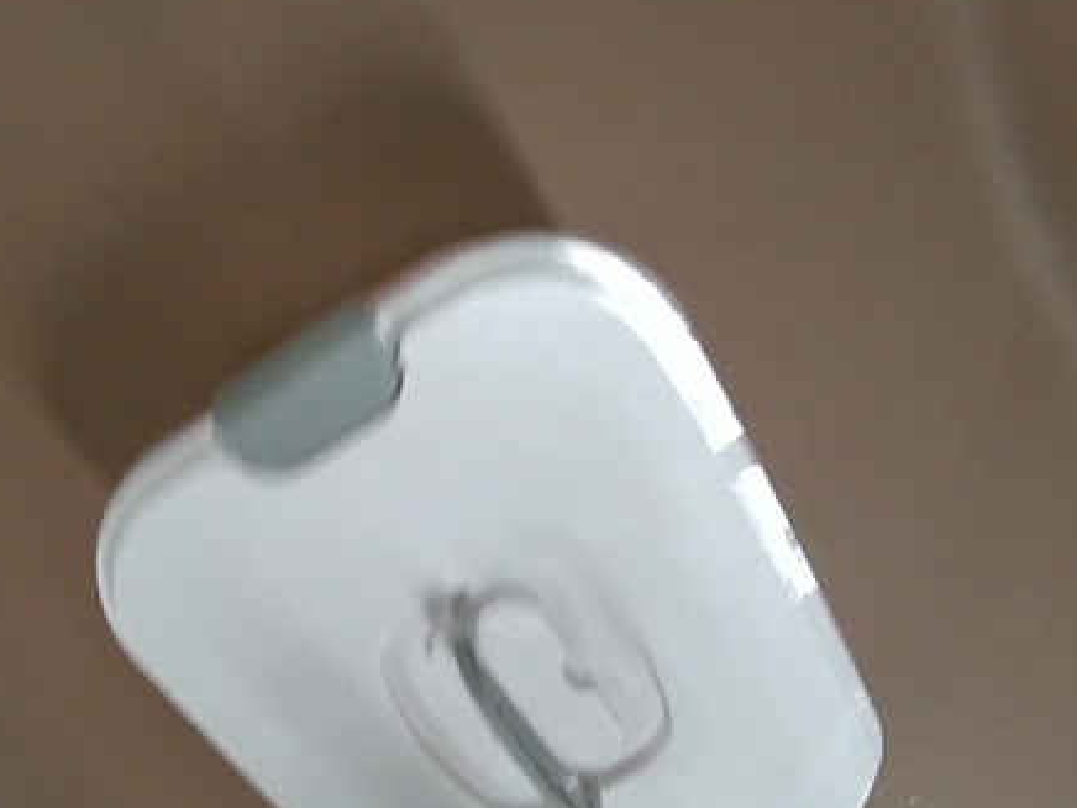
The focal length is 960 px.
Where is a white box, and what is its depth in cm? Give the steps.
Position in the image: (248, 589)
Endpoints: (234, 767), (771, 488)
Span in pixels = sqrt((771 - 234)^2 + (767 - 488)^2) = 605 px
Actual span ≈ 23.9 cm
Depth = focal length * actual span / span in pixels = 960 * 23.9 / 605 = 37.9 cm
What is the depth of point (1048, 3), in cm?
42.6
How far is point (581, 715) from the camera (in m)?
0.40
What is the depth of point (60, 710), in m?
0.56
